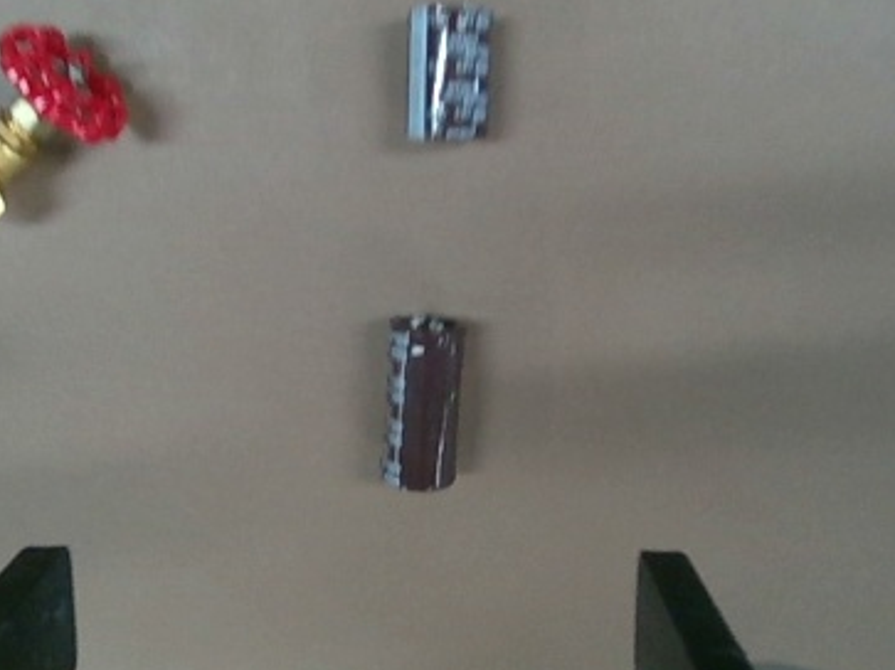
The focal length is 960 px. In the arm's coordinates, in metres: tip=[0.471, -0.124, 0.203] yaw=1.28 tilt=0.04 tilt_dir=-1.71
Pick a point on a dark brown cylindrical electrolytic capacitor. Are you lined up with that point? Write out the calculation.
Dark brown cylindrical electrolytic capacitor: pixel (425, 343)
Spot straight below the gripper: (406, 364)
Gap right in the picture: about 0.007 m
Gap up in the picture: about 0.007 m
Picture right, in the arm's axes = (cos(yaw), sin(yaw)) = (cos(1.28), sin(1.28)) = (0.287, 0.958)
Picture up, in the arm's axes = (-sin(yaw), cos(yaw)) = (-0.958, 0.287)
Move = gap right * picture right + gap up * picture up = 0.007 * (0.287, 0.958) + 0.007 * (-0.958, 0.287) = (-0.005, 0.009) m
Goal = tip + move = (0.471, -0.124) + (-0.005, 0.009) = (0.466, -0.115) m
Length of the move = sqrt((-0.005)^2 + 0.009^2) = 0.010 m
Lined up (within 0.02 m)? 0.010 < 0.02, so yes
